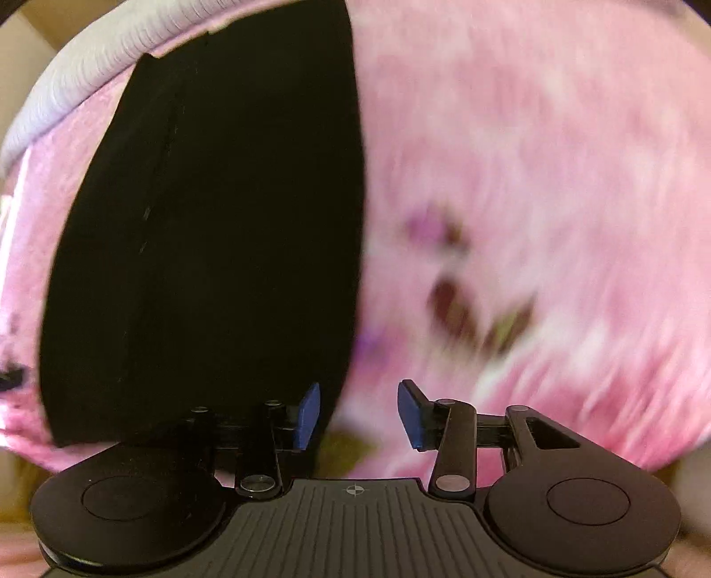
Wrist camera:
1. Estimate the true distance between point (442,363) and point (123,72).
86.3 cm
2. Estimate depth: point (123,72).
46.0 cm
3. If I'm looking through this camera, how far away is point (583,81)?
23.1 cm
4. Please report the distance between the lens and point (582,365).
17.2 cm
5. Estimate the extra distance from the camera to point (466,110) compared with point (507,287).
4.9 cm
